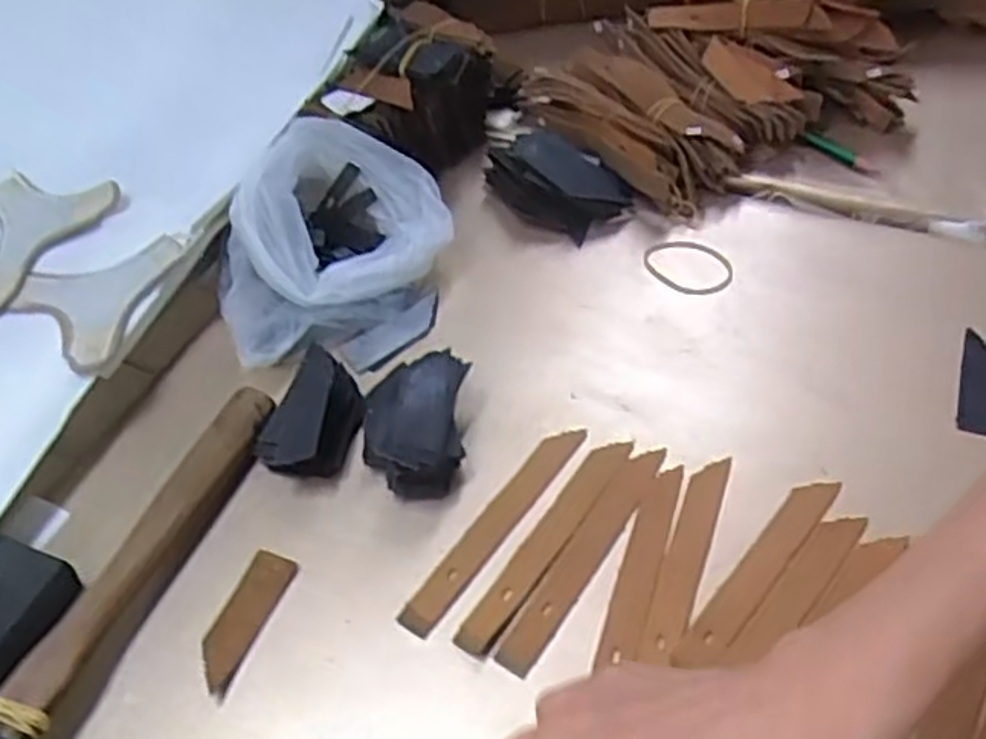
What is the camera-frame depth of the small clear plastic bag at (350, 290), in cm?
52.2
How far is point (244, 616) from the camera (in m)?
0.410
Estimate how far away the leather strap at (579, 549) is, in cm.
41.7
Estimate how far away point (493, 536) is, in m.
0.429
